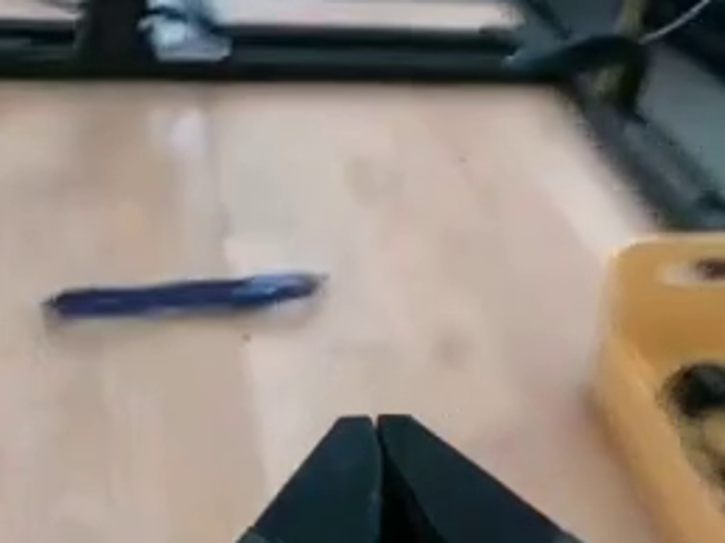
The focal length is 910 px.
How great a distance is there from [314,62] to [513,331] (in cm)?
31.2

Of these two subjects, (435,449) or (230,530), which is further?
(230,530)

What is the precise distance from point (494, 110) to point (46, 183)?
1.173ft

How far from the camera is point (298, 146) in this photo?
25.58 inches

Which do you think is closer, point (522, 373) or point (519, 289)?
point (522, 373)

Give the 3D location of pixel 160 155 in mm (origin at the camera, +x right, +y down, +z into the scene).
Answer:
(-139, -80, 613)

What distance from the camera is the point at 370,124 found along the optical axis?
2.271 feet

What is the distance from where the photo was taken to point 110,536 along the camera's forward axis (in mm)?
370

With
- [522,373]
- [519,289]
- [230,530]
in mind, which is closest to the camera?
[230,530]

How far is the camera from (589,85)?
29.77 inches

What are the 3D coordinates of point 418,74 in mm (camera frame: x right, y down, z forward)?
(44, -161, 753)

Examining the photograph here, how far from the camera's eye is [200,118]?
0.659 meters

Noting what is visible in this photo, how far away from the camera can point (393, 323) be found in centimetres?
50.9

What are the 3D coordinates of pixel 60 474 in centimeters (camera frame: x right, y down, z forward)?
(-13.5, 9.0, 39.0)

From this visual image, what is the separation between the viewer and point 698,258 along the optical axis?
1.568ft

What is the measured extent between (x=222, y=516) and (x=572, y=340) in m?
0.233

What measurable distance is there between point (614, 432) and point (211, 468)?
0.205 meters

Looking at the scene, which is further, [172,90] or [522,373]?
[172,90]

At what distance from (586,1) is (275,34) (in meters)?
2.894

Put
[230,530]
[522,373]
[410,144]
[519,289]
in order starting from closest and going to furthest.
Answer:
[230,530] → [522,373] → [519,289] → [410,144]

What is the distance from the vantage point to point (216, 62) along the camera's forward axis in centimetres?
70.3

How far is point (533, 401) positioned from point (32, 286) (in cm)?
27.6

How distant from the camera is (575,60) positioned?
771 mm
